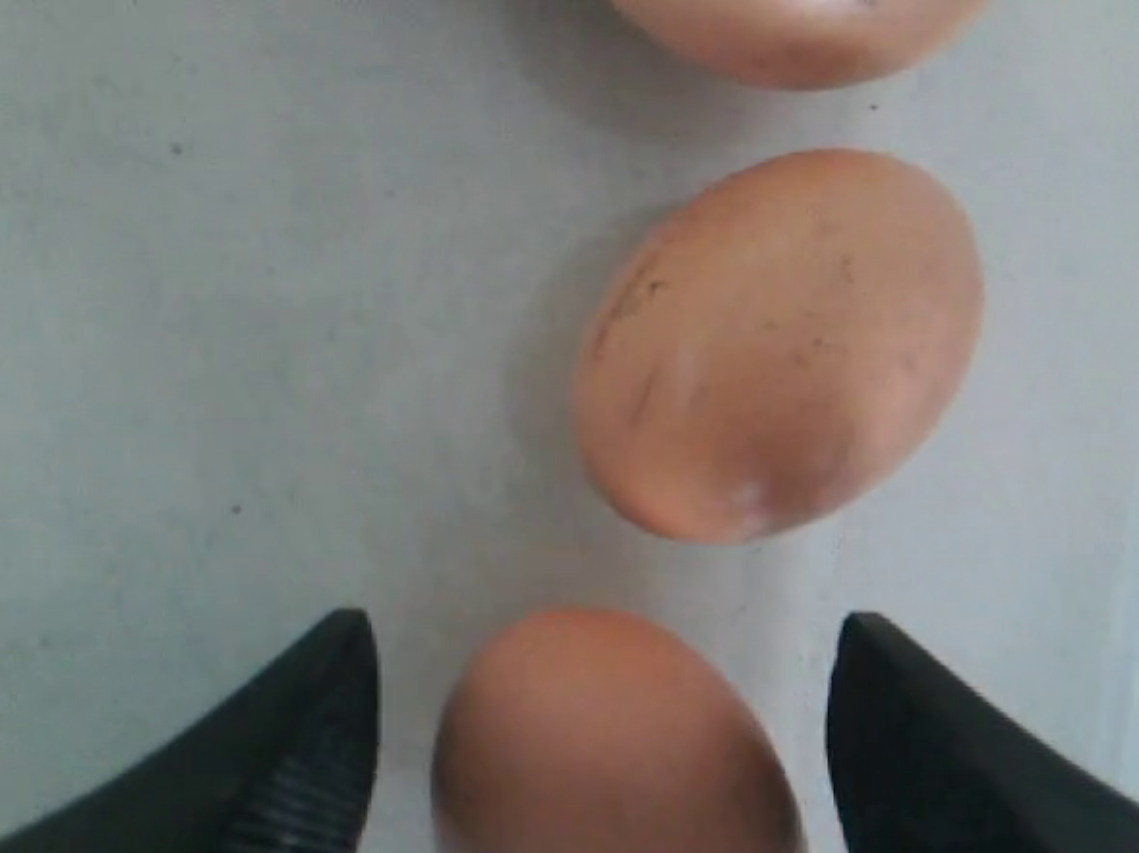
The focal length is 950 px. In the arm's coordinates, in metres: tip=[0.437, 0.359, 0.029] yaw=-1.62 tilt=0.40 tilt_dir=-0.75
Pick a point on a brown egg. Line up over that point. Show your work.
Brown egg: pixel (610, 776)
Spot straight below the gripper: (611, 679)
Offset right in the picture ≈ -0.006 m
Offset up in the picture ≈ -0.004 m
Picture right, in the arm's axes = (cos(yaw), sin(yaw)) = (cos(-1.62), sin(-1.62)) = (-0.049, -0.999)
Picture up, in the arm's axes = (-sin(yaw), cos(yaw)) = (0.999, -0.049)
Move = offset right · picture right + offset up · picture up = -0.006 · (-0.049, -0.999) + (-0.004) · (0.999, -0.049) = (-0.004, 0.006) m
New position = tip + move = (0.437, 0.359) + (-0.004, 0.006) = (0.433, 0.365) m
Length of the move = √((-0.004)² + 0.006²) = 0.007 m
Lined up before the move (within 0.02 m)? 0.007 < 0.02, so yes
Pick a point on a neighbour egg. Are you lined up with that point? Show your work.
Neighbour egg: pixel (784, 349)
Spot straight below the gripper: (611, 679)
Offset right in the picture ≈ 0.014 m
Offset up in the picture ≈ 0.042 m
Picture right, in the arm's axes = (cos(yaw), sin(yaw)) = (cos(-1.62), sin(-1.62)) = (-0.049, -0.999)
Picture up, in the arm's axes = (-sin(yaw), cos(yaw)) = (0.999, -0.049)
Move = offset right · picture right + offset up · picture up = 0.014 · (-0.049, -0.999) + 0.042 · (0.999, -0.049) = (0.041, -0.016) m
New position = tip + move = (0.437, 0.359) + (0.041, -0.016) = (0.478, 0.343) m
Length of the move = √(0.041² + (-0.016)²) = 0.044 m
Lined up (within 0.02 m)? 0.044 ≥ 0.02, so no
